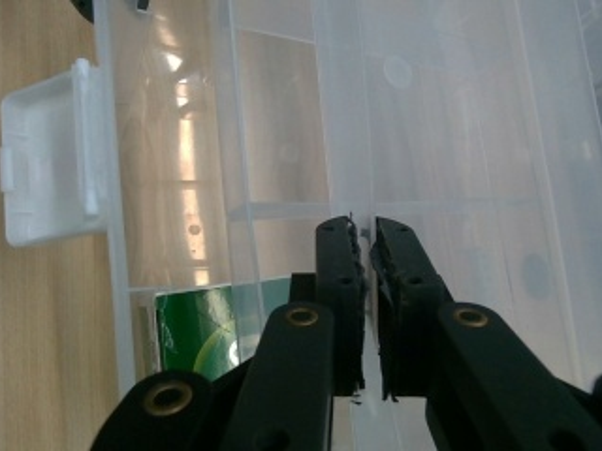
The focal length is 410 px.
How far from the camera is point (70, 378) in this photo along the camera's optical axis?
223mm

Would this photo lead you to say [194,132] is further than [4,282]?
Yes

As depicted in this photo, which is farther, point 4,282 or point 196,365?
point 4,282

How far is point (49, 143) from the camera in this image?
0.614ft

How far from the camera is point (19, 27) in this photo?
24.4 cm

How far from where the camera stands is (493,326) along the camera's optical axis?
7.0 cm

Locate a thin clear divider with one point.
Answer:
(354, 121)

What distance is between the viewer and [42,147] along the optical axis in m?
0.188

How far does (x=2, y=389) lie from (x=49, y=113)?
0.452 ft

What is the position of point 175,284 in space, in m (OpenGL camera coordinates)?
(-0.076, -0.036, -0.256)

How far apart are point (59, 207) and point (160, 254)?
0.084 meters

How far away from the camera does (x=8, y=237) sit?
0.584ft

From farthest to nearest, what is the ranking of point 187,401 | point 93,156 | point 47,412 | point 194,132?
point 194,132
point 47,412
point 93,156
point 187,401

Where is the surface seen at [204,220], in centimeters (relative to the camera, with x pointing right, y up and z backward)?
(-6.3, 0.3, -27.1)

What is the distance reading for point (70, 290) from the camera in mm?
231

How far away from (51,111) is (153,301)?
0.096 metres

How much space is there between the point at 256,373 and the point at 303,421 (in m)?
0.012

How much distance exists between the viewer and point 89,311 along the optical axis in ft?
0.765
